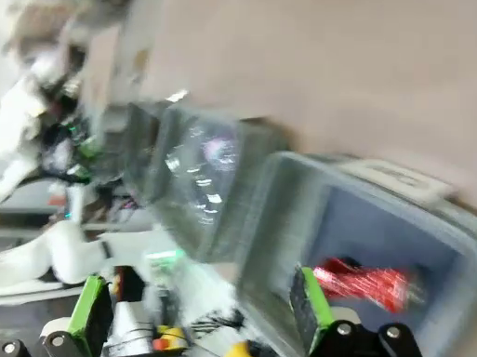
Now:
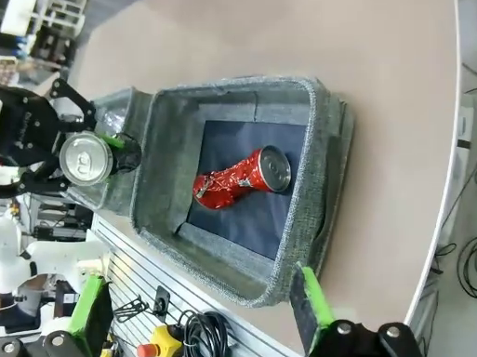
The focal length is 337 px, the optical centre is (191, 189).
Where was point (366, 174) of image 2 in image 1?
out of view
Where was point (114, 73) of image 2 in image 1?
[193, 63]
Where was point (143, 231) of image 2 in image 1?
[246, 299]
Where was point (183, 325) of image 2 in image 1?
[259, 344]
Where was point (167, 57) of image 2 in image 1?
[268, 67]
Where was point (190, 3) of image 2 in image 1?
[297, 3]
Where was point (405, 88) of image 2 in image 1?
out of view
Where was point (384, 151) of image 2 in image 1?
out of view
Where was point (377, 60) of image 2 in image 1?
out of view
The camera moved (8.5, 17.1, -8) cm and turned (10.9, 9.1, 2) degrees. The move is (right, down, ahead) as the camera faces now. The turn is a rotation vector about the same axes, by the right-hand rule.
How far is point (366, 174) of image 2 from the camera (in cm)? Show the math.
In image 1: out of view, so can't triangulate
Depth ≈ 30.7 cm
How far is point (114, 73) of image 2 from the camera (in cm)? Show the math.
In image 1: (193, 63)
Lens distortion: too large to triangulate
Depth ≈ 88.0 cm
